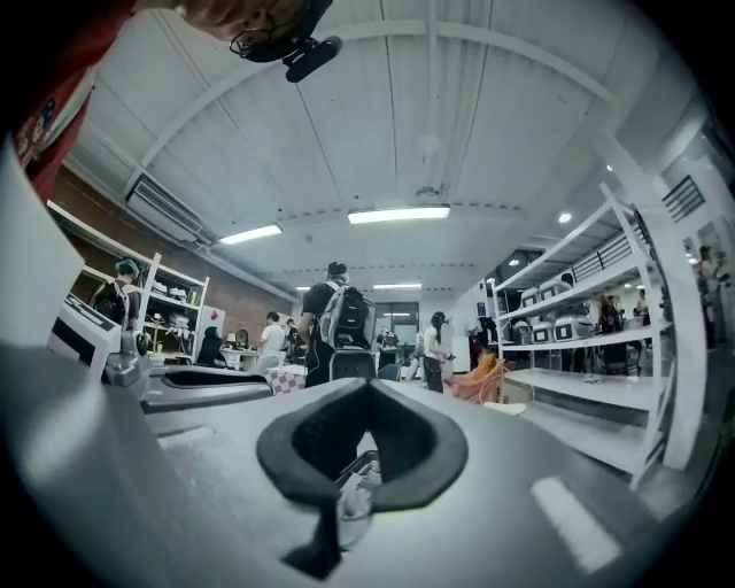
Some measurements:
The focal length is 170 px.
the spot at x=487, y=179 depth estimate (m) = 1.64
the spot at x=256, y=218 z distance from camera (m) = 2.44
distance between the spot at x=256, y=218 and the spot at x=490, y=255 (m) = 4.65
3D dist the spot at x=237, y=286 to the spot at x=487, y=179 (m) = 5.54
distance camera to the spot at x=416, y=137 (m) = 1.31
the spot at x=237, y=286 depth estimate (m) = 3.88
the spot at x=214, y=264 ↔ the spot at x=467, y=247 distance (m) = 5.60
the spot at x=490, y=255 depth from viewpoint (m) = 3.31
